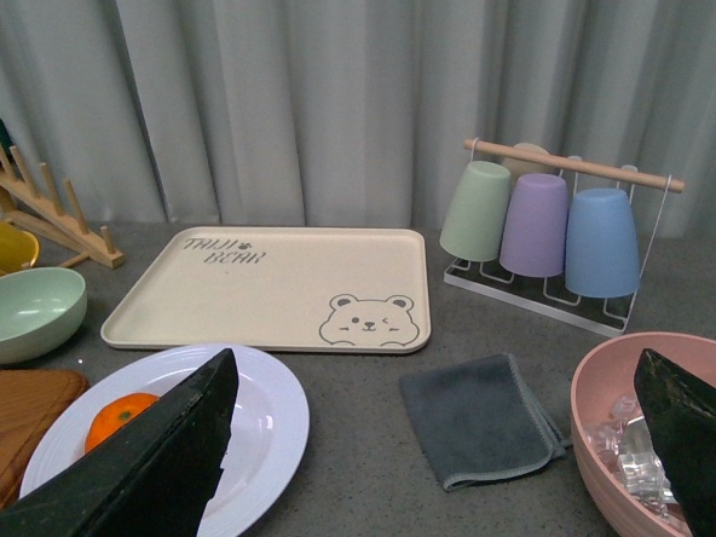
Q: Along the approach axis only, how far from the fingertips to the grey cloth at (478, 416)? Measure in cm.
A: Roughly 24.0 cm.
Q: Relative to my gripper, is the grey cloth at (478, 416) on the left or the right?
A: Right.
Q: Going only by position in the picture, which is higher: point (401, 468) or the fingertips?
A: The fingertips.
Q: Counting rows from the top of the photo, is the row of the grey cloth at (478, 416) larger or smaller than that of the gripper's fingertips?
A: Larger.
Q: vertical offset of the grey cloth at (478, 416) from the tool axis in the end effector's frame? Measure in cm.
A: Down: 29.1 cm.
